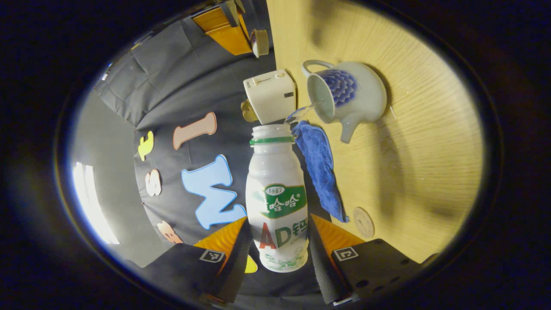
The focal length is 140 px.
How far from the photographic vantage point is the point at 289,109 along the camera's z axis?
445mm

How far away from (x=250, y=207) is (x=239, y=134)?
506 millimetres

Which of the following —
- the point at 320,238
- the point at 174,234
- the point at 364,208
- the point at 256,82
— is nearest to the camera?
the point at 320,238

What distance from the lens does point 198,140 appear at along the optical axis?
0.589m

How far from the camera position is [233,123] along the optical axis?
583 millimetres

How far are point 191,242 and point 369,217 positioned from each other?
2.784ft

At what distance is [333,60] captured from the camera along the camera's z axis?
17.5 centimetres

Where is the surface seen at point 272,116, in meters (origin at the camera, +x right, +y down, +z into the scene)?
(-0.009, -0.164, 0.464)

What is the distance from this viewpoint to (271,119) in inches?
19.17

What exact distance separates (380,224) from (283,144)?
283 mm

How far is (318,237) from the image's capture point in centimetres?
8.5

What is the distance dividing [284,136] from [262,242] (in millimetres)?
109

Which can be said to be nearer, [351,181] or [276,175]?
[276,175]

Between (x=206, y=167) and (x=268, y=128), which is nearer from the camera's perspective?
(x=268, y=128)

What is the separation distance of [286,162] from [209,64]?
2.425ft

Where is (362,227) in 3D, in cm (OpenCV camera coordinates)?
(22.8, 21.2, 25.6)

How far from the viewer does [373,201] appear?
0.693 ft

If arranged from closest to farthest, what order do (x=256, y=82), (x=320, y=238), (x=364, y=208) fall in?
(x=320, y=238), (x=364, y=208), (x=256, y=82)

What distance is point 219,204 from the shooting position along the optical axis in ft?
1.723

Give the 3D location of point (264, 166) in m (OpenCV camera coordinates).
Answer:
(-0.008, 0.009, 0.104)

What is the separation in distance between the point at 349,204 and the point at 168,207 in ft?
2.868

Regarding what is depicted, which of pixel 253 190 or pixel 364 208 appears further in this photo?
pixel 364 208

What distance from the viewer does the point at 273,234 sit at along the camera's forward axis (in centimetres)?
9.6
